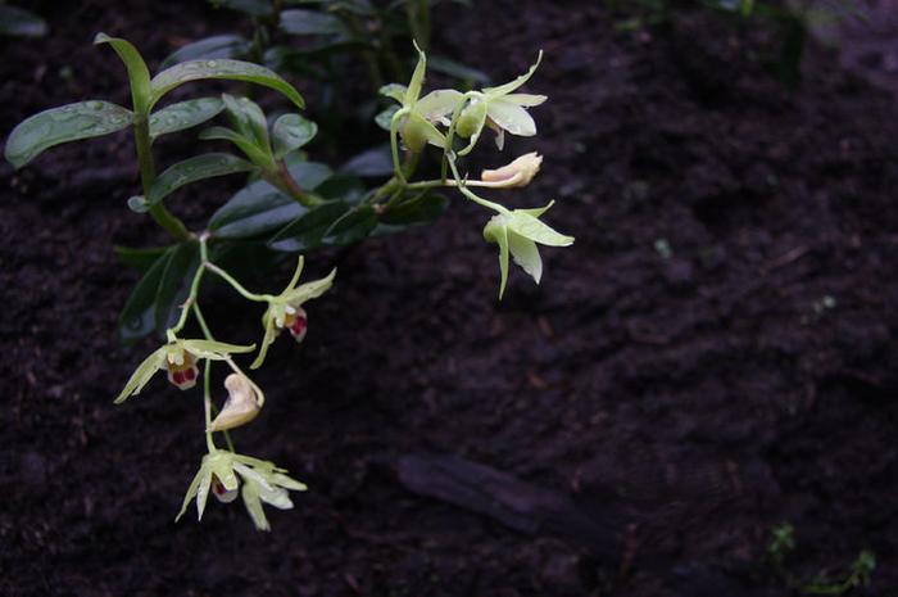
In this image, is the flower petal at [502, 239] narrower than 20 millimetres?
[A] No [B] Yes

[B]

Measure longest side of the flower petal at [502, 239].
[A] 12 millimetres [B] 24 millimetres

[B]

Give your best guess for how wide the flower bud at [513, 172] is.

7 millimetres

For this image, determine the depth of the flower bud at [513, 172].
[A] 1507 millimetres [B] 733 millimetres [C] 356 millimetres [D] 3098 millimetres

[C]

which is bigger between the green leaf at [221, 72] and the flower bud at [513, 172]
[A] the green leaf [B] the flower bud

[A]

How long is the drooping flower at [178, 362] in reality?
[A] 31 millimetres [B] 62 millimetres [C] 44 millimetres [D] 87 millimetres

[C]

